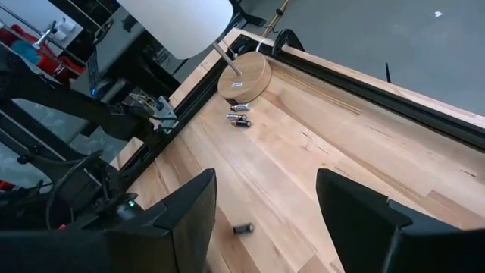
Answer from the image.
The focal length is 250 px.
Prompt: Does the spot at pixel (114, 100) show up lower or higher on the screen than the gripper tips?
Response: higher

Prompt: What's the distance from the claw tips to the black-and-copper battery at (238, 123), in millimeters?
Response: 445 mm

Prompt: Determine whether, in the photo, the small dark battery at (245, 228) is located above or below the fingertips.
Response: below

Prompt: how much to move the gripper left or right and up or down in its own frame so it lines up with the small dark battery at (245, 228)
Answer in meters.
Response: 0.015 m to the left and 0.239 m down

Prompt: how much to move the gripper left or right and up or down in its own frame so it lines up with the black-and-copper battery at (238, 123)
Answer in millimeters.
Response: 32 mm to the left and 110 mm down

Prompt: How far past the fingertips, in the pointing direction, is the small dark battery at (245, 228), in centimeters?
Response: 24.4 cm

